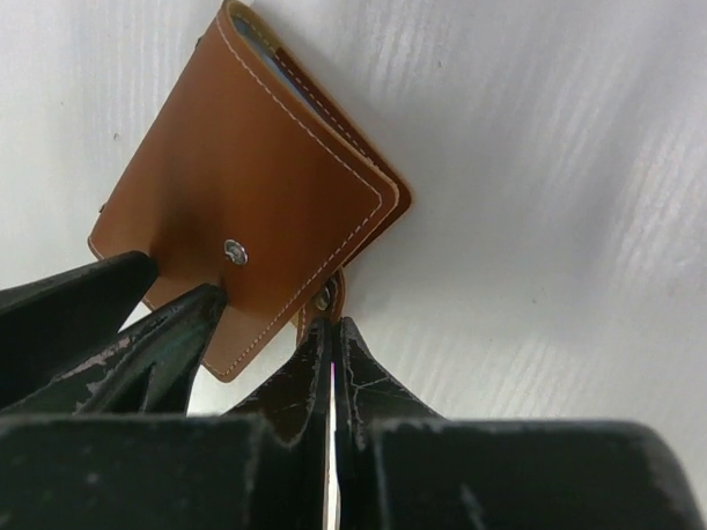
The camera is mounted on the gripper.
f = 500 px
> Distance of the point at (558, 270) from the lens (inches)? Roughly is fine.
5 in
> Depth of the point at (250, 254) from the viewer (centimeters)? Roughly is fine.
15 cm
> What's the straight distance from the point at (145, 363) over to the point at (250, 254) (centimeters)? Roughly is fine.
4 cm
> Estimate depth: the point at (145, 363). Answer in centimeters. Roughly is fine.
13 cm
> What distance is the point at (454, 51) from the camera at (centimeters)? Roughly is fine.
12 cm
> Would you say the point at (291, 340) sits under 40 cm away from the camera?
yes
